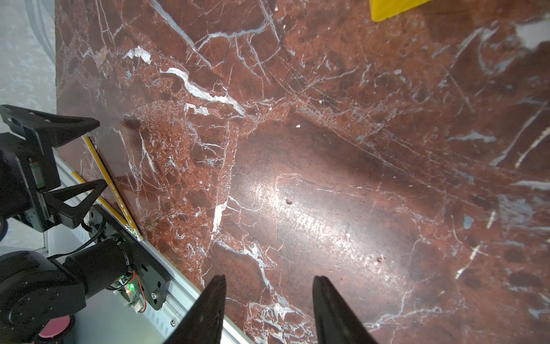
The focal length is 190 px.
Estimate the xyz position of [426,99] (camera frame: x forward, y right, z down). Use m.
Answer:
(0.130, 0.107, -0.046)

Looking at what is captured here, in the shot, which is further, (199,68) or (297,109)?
(199,68)

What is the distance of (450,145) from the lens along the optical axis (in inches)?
5.07

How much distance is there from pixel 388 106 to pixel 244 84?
0.409 feet

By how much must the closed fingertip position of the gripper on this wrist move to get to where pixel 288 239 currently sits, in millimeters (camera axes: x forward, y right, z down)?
(98, 19, 11)

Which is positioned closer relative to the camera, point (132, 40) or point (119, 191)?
point (132, 40)

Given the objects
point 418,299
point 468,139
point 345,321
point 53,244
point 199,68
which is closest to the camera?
point 345,321

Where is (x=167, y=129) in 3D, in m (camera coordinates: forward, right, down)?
(0.241, -0.126, -0.050)

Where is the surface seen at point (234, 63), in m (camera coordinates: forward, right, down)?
(0.187, -0.033, -0.099)

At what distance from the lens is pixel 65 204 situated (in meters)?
0.266

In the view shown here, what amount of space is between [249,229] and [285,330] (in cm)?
11.2

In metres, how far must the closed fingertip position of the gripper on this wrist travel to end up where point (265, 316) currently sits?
0.164

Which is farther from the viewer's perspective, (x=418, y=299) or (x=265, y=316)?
(x=265, y=316)

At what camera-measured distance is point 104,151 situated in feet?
1.023

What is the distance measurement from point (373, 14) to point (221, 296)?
0.588 ft

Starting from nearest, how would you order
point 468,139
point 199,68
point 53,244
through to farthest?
point 468,139 < point 199,68 < point 53,244

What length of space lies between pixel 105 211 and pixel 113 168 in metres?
0.081

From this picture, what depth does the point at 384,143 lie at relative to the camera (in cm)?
14.5

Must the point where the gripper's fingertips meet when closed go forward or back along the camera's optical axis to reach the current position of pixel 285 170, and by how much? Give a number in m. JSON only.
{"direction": "forward", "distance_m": 0.087}

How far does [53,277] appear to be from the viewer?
0.232 m

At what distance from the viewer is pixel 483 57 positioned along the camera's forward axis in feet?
0.379

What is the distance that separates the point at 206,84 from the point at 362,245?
0.683ft

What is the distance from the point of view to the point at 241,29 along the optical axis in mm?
178

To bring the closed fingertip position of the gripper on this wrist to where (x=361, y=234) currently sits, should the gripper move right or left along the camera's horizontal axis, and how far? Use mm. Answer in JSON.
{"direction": "right", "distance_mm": 77}

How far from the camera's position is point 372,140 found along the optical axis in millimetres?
148

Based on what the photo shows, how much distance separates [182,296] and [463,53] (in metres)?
0.380

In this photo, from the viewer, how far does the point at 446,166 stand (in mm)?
131
